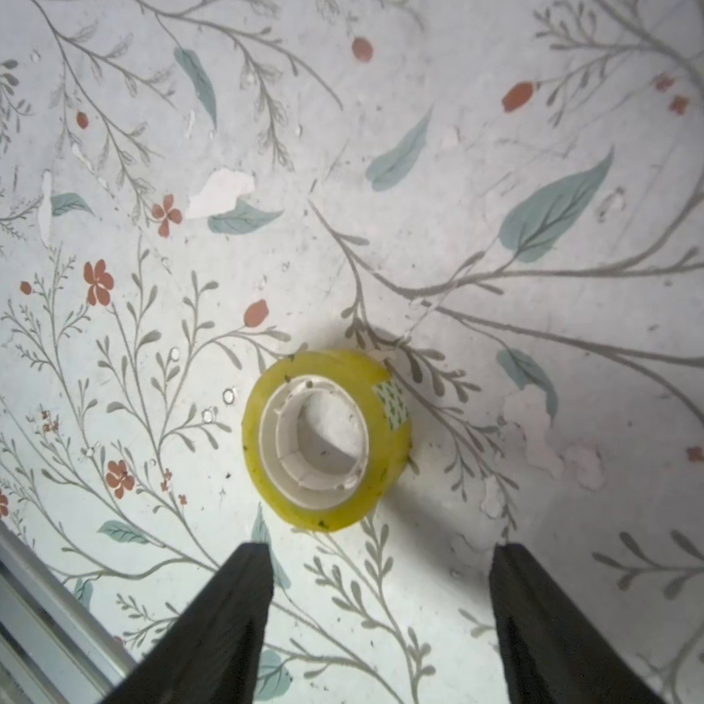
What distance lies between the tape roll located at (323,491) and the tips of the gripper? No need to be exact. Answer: 3cm
